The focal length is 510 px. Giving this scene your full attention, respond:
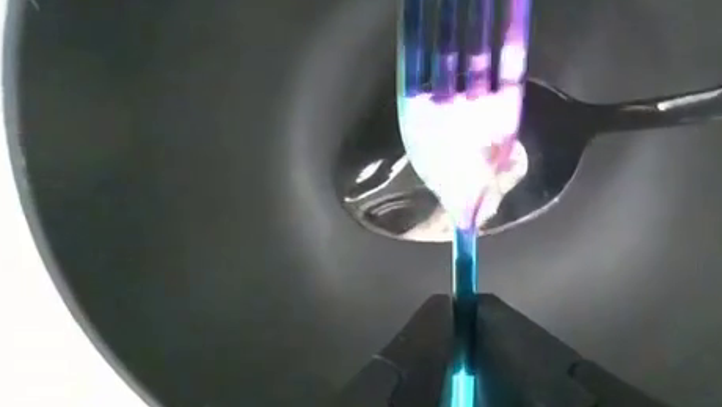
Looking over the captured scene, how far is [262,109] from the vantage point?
0.147m

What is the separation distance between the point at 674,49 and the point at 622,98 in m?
0.017

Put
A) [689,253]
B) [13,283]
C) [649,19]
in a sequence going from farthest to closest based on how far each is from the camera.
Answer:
[13,283] > [689,253] > [649,19]

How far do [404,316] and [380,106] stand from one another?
0.073 meters

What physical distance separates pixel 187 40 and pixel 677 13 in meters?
0.123

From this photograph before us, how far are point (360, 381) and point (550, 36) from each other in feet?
0.330

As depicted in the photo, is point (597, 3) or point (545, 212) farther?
point (545, 212)

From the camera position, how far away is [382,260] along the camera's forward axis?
0.164 metres

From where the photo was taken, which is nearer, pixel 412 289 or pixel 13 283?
pixel 412 289

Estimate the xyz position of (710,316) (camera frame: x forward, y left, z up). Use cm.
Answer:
(15.2, -11.4, -3.7)

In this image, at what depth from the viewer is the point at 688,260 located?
0.478 ft

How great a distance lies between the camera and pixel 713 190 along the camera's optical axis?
0.135m

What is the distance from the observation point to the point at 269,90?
14.5 cm

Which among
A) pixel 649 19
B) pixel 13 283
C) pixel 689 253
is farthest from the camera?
pixel 13 283

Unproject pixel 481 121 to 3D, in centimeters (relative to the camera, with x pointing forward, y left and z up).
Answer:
(9.5, -2.3, 1.5)

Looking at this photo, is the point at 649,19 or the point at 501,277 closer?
the point at 649,19

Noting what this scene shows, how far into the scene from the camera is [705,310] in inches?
5.96

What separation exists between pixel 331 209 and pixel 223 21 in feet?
0.194

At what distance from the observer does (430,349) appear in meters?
0.076

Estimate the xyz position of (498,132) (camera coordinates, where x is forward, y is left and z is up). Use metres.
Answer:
(0.095, -0.026, 0.013)

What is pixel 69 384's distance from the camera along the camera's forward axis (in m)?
0.211

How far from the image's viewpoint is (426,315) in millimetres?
92

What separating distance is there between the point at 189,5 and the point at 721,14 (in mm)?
131
